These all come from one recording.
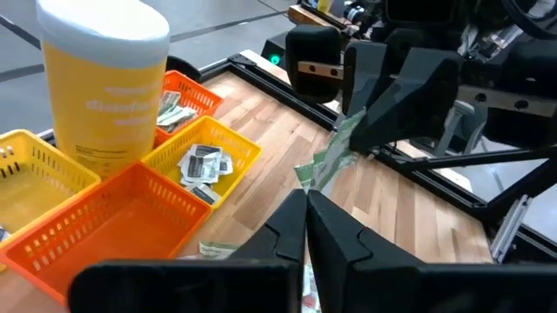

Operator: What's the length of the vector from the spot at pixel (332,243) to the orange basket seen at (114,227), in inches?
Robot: 13.3 in.
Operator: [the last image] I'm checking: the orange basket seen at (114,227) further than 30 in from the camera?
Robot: No.
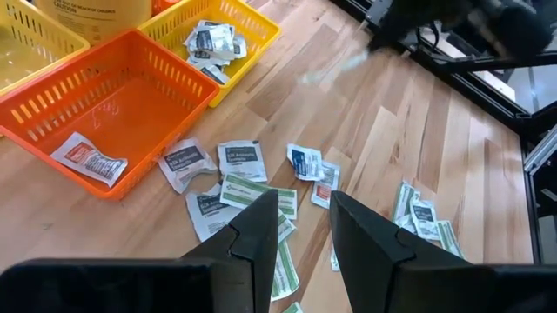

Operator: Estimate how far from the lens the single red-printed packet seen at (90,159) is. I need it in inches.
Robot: 10.3 in.
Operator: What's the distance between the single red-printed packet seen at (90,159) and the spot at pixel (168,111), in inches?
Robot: 3.7 in.
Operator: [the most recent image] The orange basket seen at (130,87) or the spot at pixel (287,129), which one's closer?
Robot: The orange basket seen at (130,87).
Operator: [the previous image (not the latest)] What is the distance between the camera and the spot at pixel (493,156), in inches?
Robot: 23.2 in.
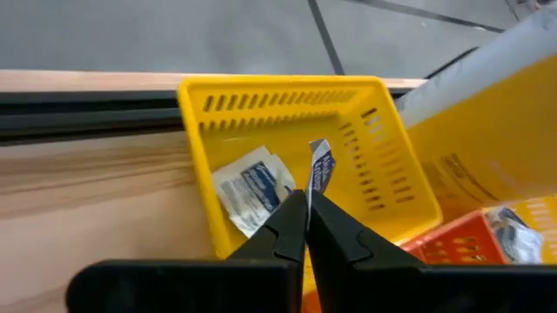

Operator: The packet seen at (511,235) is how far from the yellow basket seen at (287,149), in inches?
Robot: 9.3 in.
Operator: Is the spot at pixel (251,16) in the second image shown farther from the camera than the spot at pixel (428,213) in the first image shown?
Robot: No.
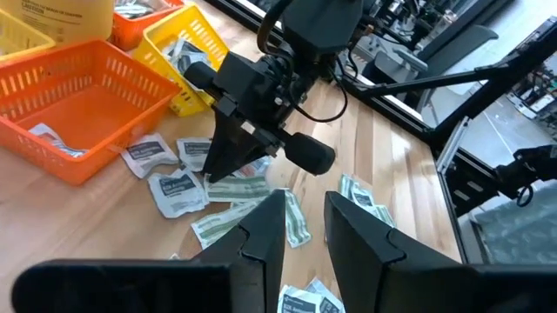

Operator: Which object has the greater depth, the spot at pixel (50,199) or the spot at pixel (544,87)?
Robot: The spot at pixel (544,87).
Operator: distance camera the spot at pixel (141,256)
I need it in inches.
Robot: 9.7 in.
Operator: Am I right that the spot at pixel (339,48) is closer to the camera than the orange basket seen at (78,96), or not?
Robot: Yes.
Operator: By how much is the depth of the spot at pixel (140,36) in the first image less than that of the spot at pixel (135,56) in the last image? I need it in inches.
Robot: 3.9 in.
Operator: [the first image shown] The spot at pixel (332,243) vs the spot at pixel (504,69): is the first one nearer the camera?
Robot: Yes.
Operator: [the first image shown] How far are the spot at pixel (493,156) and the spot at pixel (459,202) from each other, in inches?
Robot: 5.5 in.
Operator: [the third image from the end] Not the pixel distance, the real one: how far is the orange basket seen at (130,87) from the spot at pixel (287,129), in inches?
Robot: 7.6 in.
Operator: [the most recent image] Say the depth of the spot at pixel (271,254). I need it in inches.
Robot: 2.6 in.
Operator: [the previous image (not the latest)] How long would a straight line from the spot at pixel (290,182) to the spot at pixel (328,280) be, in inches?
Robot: 4.9 in.
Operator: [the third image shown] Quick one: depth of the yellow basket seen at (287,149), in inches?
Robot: 8.5 in.
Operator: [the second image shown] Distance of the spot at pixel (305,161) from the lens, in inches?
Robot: 14.0 in.
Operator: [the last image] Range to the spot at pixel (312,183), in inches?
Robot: 16.6 in.
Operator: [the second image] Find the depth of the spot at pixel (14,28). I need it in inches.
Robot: 11.1 in.
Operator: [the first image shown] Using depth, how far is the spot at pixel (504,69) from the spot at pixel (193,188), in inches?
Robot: 14.1 in.
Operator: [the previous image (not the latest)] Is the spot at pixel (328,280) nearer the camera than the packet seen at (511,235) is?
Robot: Yes.
